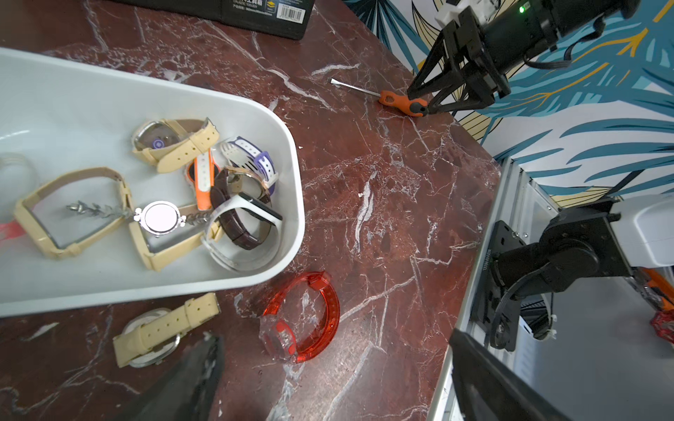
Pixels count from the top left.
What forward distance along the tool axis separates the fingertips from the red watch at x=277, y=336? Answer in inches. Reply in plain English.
The fingertips would come level with the red watch at x=277, y=336 after a forward move of 2.4 in.

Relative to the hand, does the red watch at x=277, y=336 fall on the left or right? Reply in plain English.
In the photo, the red watch at x=277, y=336 is found to the left of the gripper.

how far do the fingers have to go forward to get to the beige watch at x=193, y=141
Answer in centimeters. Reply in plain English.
Only counting the approach direction, the beige watch at x=193, y=141 is forward of the fingertip plane by 13.9 cm.

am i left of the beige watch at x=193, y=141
no

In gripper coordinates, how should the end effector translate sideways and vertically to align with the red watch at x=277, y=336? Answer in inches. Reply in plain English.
Aligning the claw with the red watch at x=277, y=336 in gripper coordinates takes 1.8 in left and 3.2 in down.

